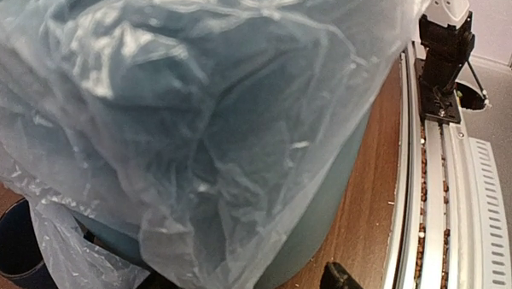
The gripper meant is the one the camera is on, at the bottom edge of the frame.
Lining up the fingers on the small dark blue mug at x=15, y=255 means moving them 227 mm to the left and 107 mm down.
